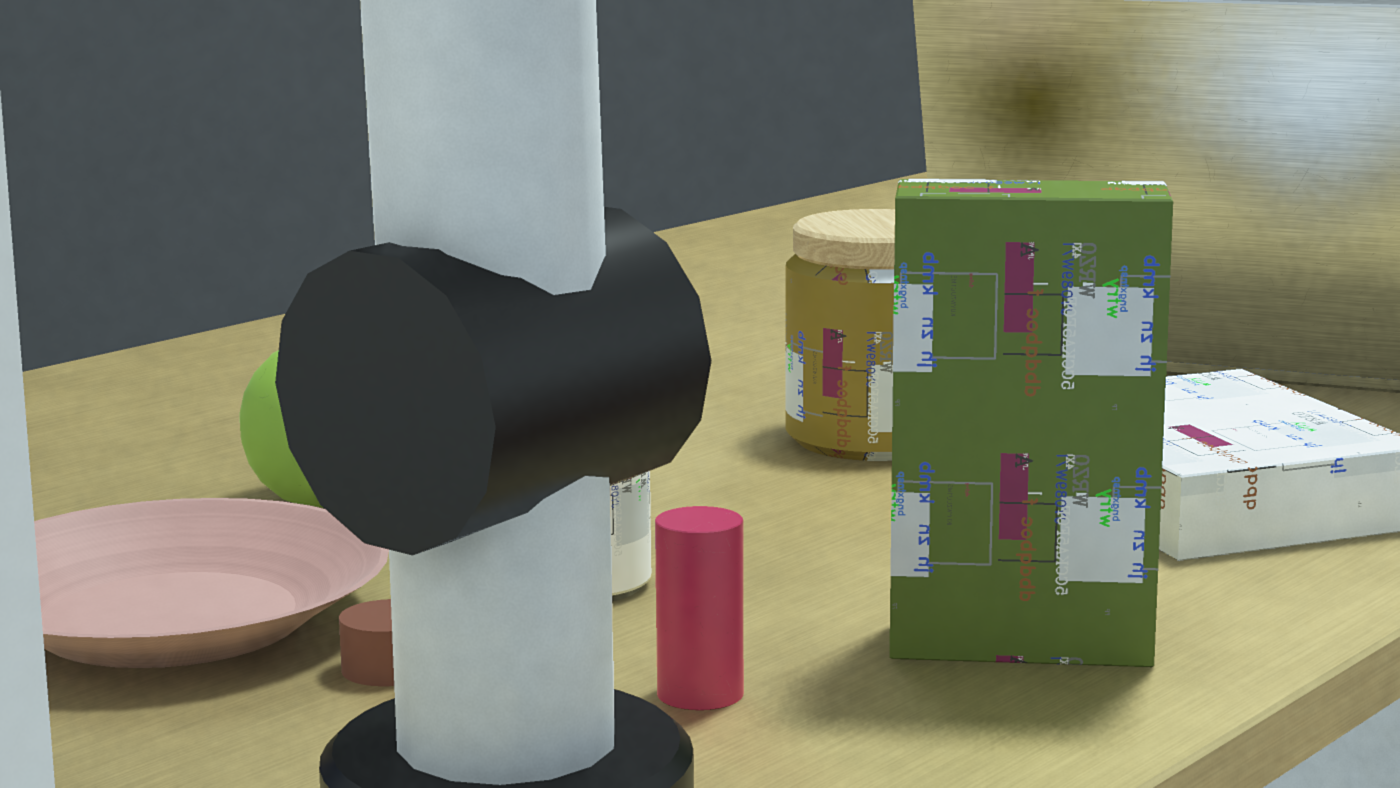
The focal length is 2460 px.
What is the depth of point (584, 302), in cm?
68.9
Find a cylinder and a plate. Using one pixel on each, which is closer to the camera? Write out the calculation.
Cylinder: pixel (699, 607), depth ≈ 85.0 cm
Plate: pixel (190, 578), depth ≈ 99.1 cm
Depths: 85.0 < 99.1
Closer to the camera: cylinder
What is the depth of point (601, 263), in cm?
70.3
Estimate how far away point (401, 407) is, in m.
0.675
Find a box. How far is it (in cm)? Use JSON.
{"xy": [1269, 468], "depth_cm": 102.0}
